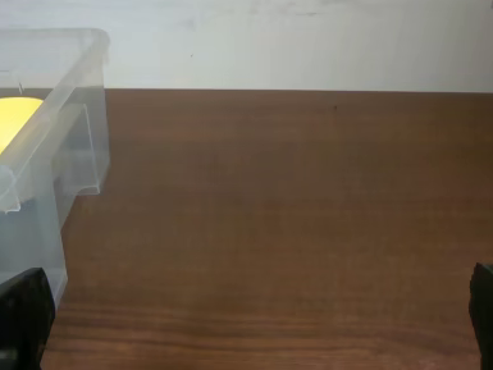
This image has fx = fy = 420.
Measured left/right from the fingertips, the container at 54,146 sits 0.13 meters to the left.
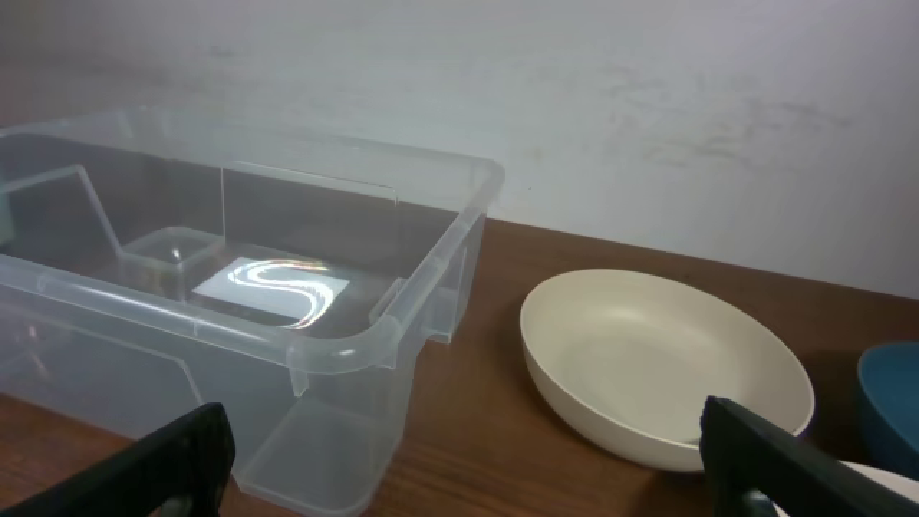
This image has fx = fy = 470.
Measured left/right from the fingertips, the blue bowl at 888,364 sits 0.33 meters to the right.
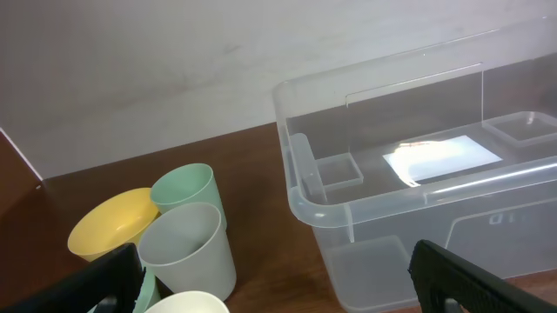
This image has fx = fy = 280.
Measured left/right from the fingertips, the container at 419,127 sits 0.21 meters to the right.
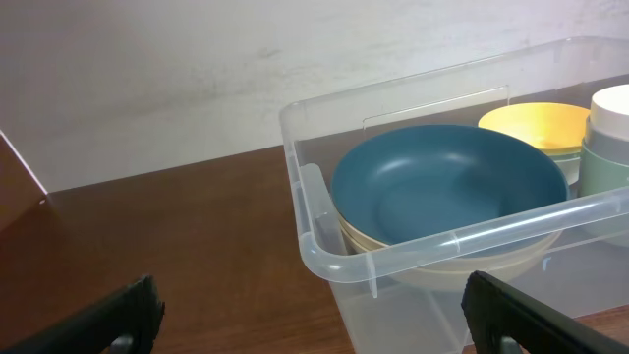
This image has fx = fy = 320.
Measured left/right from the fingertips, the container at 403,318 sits 0.07 meters to the right.
